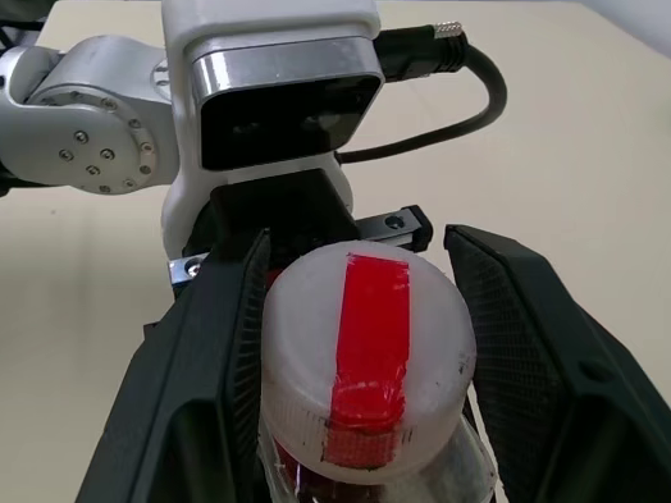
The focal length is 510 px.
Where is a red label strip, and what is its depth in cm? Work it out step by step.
Position in the image: (373, 335)
Edges: (359, 467), (384, 260)
Size in the image = sqrt((384 - 359)^2 + (467 - 260)^2) = 209 px
Actual size ≈ 3.3 cm
Distance from the camera = focal length * actual size / size in the image = 510 * 3.3 / 209 = 8.1 cm
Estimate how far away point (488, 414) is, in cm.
8.1
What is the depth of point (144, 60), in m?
0.21
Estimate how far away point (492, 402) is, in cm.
7.9
